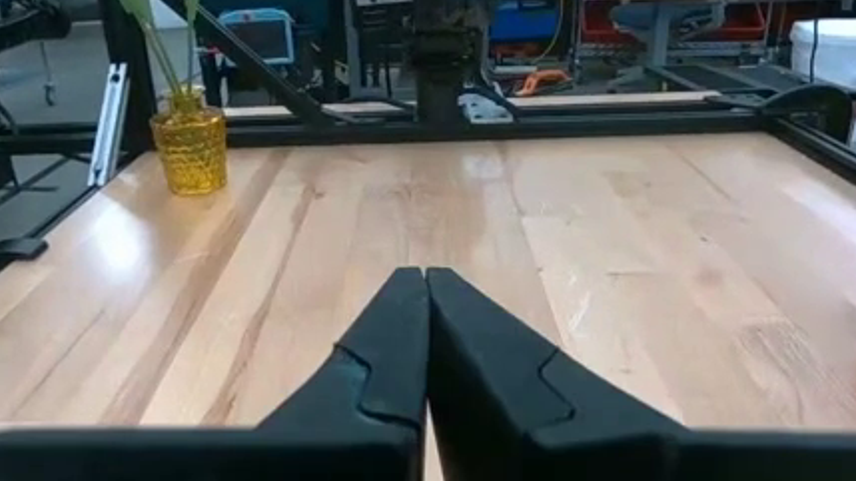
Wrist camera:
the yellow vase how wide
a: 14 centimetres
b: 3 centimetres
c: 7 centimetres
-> c
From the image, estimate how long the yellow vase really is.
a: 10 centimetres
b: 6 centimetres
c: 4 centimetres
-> a
